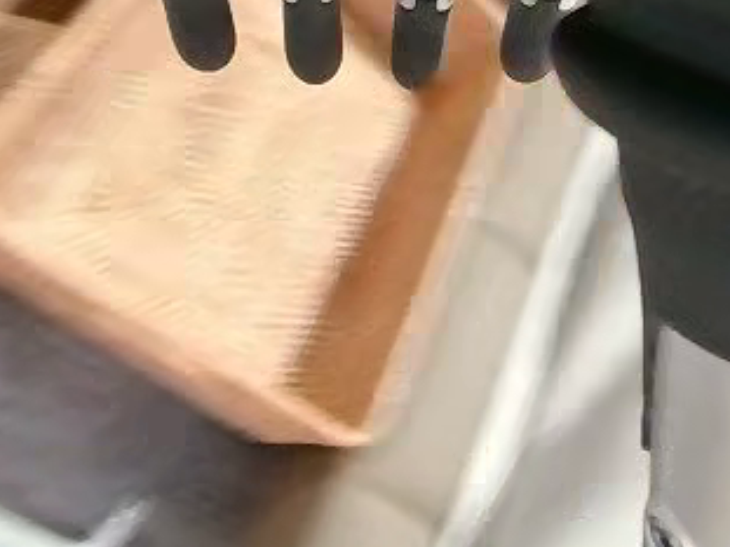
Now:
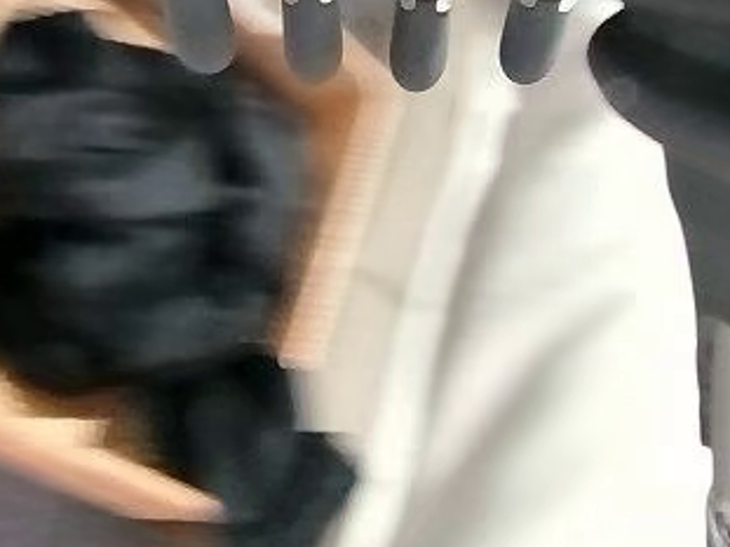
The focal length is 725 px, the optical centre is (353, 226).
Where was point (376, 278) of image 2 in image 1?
[504, 233]
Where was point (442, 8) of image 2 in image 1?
on the gripper
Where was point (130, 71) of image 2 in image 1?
hidden
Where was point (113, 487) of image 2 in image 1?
[250, 403]
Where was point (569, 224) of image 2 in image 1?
hidden
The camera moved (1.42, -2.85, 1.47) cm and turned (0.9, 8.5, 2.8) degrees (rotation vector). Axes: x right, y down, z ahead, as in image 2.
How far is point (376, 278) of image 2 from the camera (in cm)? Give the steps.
Match in image 1: (504, 233)
Lens distortion: small
Without the rotation = (504, 233) rotated by (-0.9, -8.5, -2.8) degrees = (395, 240)
Parallax in y = 240 - 278 = -38 px
Pixels from centre = 240 - 226 = 14 px
Depth = (focal length * move down - pixels from centre * move ahead) / parallax = (725 * (-2.85) - 14 * 1.47) / (-38) = (-2066.25 - 20.58) / (-38) = -2086.83 / (-38) = 54.9 cm
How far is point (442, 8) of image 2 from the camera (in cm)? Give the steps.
Match in image 1: it moves with the camera, so can't triangulate
Depth by eye ~ 15.7 cm
